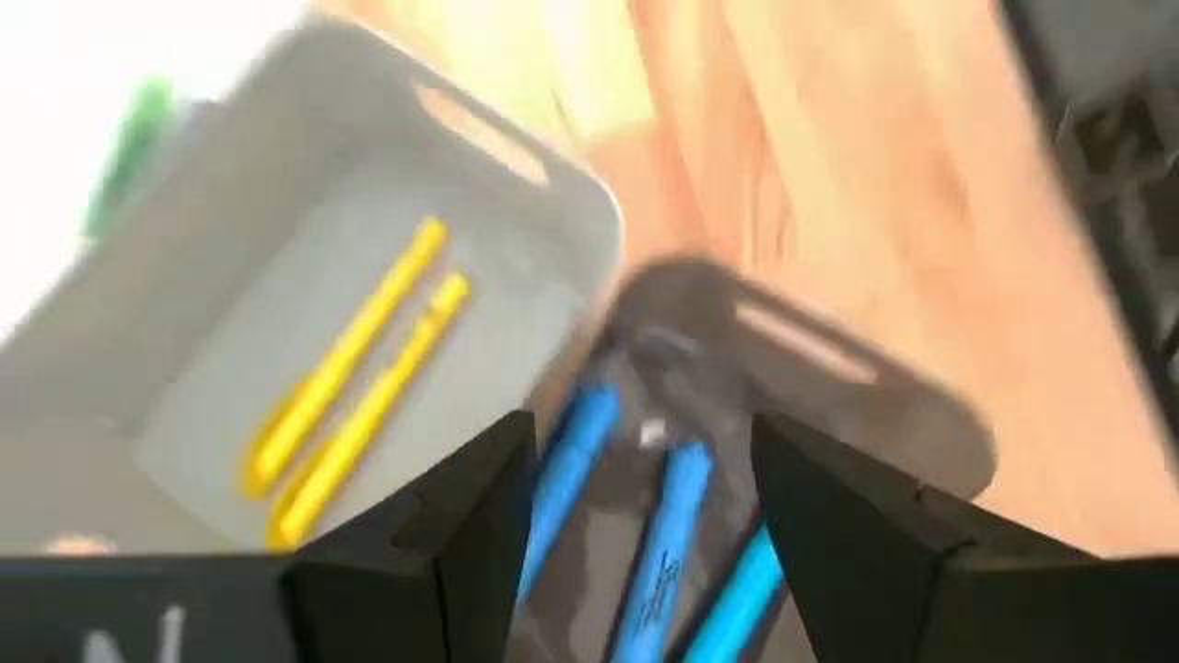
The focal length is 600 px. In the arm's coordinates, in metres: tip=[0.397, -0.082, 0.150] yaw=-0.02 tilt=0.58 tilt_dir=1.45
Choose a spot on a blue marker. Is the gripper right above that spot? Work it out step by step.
Blue marker: pixel (756, 579)
Spot straight below the gripper: (598, 460)
Offset right in the picture ≈ 0.064 m
Offset up in the picture ≈ -0.049 m
Picture right, in the arm's axes = (cos(yaw), sin(yaw)) = (cos(-0.02), sin(-0.02)) = (1.000, -0.020)
Picture up, in the arm's axes = (-sin(yaw), cos(yaw)) = (0.020, 1.000)
Move = offset right × picture right + offset up × picture up = 0.064 × (1.000, -0.020) + (-0.049) × (0.020, 1.000) = (0.063, -0.050) m
Goal = tip + move = (0.397, -0.082) + (0.063, -0.050) = (0.460, -0.132) m
Distance to move = √(0.063² + (-0.050)²) = 0.080 m
Lined up (within 0.02 m)? 0.080 ≥ 0.02, so no
